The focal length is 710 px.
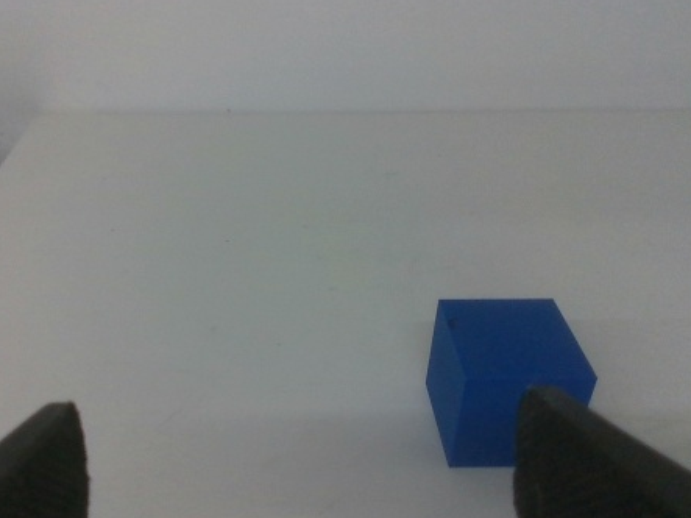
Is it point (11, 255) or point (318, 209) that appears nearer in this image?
point (11, 255)

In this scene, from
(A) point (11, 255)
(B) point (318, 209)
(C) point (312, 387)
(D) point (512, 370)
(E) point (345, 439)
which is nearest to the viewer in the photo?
(D) point (512, 370)

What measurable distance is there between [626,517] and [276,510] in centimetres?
20.7

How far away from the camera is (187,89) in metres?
0.599

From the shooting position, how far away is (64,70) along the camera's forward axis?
58.1 cm

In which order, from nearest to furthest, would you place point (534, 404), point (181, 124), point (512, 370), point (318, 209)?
point (534, 404), point (512, 370), point (318, 209), point (181, 124)

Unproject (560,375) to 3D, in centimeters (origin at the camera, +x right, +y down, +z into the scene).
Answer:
(8.0, 4.4, 27.4)

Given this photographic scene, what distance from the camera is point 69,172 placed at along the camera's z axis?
20.26 inches

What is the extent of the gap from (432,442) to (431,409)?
20mm

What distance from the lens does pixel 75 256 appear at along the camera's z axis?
0.418m

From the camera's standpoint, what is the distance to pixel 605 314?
1.290 ft

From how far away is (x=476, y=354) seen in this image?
0.925 feet

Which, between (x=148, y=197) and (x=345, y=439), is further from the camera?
(x=148, y=197)

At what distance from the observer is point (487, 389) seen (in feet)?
0.899

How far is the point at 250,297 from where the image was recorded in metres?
0.392

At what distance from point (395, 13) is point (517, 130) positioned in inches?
5.46

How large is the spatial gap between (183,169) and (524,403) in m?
0.445

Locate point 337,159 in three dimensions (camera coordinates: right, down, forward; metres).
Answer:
(-0.006, -0.076, 0.546)

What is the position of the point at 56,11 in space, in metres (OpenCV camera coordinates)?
(-0.232, -0.199, 0.555)

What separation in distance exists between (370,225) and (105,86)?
285 millimetres

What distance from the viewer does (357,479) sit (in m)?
0.289

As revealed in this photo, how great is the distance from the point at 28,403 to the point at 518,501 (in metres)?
0.262

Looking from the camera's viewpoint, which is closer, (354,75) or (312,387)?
(312,387)
